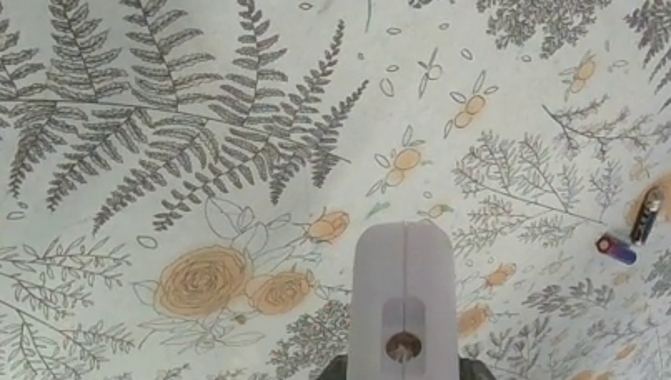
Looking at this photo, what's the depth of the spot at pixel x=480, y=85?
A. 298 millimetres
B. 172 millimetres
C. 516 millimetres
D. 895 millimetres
A
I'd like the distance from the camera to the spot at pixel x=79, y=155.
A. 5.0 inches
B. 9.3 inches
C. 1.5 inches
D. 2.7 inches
B
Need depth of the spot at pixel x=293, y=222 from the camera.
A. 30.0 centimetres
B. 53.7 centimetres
A
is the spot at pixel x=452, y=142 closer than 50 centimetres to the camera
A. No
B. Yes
B
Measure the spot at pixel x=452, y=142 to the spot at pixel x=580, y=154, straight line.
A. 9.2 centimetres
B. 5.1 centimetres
A
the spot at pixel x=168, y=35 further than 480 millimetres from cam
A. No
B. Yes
A
